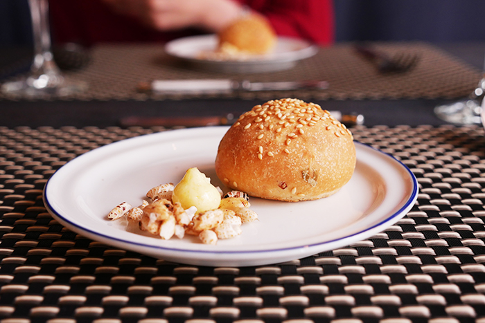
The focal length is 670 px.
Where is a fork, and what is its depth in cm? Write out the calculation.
Location: (388, 60)
Edge pixels: (355, 50), (415, 65)
Span in the image = √((415 − 355)² + (65 − 50)²) = 62 px
Actual span ≈ 6.4 cm
Depth = focal length × actual span / span in the image = 670 × 6.4 / 62 = 69.2 cm
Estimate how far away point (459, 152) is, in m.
0.457
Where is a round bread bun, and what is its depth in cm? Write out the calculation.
Location: (286, 153)
Edge pixels: (217, 154), (354, 151)
Span in the image = √((354 − 217)² + (154 − 151)²) = 137 px
Actual span ≈ 7.6 cm
Depth = focal length × actual span / span in the image = 670 × 7.6 / 137 = 37.2 cm
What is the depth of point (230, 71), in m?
0.687
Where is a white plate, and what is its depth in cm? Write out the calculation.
Location: (260, 237)
Edge pixels: (46, 190), (404, 212)
Span in the image = √((404 − 46)² + (212 − 190)²) = 359 px
Actual span ≈ 19.2 cm
Depth = focal length × actual span / span in the image = 670 × 19.2 / 359 = 35.8 cm
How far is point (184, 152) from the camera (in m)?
0.437
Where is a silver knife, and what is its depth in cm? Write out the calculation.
Location: (226, 86)
Edge pixels: (138, 87), (327, 84)
Span in the image = √((327 − 138)² + (87 − 84)²) = 189 px
Actual span ≈ 17.1 cm
Depth = focal length × actual span / span in the image = 670 × 17.1 / 189 = 60.6 cm
